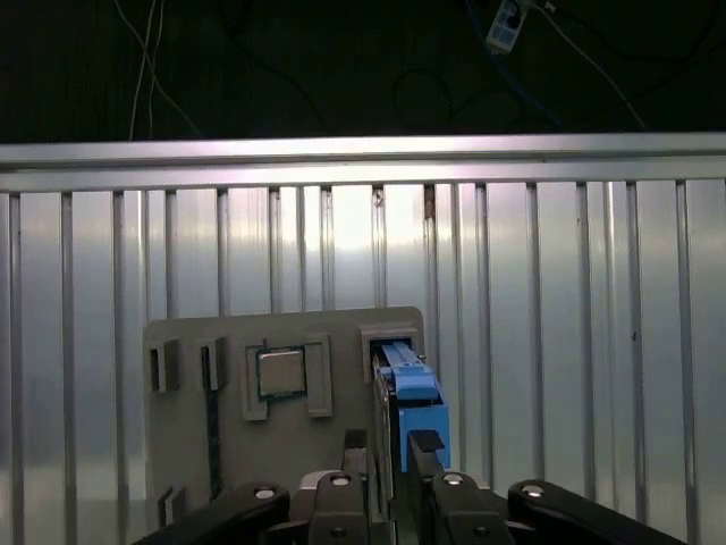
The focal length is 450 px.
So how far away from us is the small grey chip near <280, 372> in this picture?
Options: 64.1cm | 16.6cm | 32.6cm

32.6cm

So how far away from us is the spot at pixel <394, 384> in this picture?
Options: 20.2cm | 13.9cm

20.2cm

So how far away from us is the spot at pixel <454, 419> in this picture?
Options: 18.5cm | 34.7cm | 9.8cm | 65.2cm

34.7cm

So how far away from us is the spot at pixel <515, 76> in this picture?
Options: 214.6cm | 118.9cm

118.9cm

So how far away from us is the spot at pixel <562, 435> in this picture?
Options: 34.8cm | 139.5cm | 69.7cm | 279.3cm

34.8cm

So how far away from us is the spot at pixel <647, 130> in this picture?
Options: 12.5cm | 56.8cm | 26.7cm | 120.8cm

120.8cm

